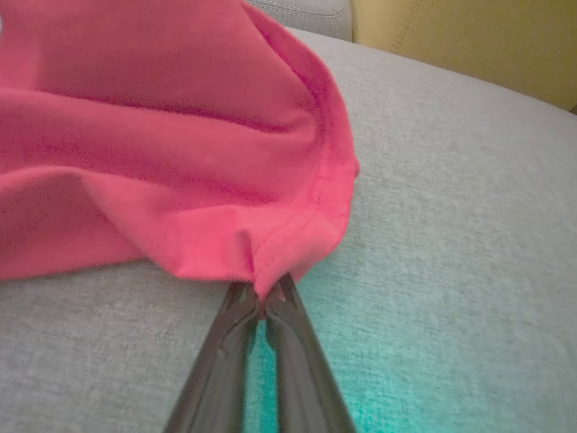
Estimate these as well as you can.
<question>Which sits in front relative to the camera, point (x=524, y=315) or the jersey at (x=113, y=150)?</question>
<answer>the jersey at (x=113, y=150)</answer>
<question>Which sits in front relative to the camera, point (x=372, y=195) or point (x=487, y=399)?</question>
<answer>point (x=487, y=399)</answer>
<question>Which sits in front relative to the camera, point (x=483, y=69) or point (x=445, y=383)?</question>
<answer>point (x=445, y=383)</answer>
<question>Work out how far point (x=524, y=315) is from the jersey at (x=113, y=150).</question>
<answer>16.8cm</answer>
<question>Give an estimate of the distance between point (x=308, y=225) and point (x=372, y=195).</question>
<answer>5.4cm</answer>
